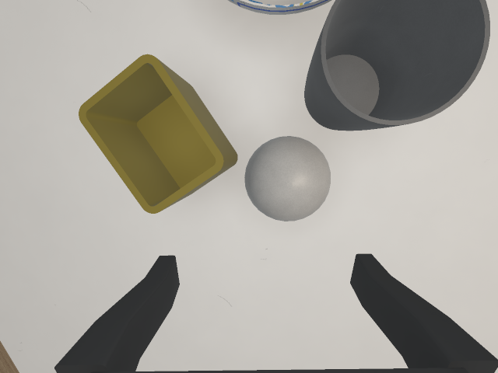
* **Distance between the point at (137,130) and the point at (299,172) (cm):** 15.5
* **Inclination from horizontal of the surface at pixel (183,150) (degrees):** 0
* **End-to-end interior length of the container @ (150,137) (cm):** 7.8
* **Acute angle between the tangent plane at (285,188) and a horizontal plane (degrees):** 8
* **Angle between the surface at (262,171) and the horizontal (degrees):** 37
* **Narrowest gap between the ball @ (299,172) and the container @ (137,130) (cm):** 1.3
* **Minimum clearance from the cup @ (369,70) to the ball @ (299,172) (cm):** 1.8
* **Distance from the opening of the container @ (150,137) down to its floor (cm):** 6.3
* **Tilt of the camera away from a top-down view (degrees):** 10
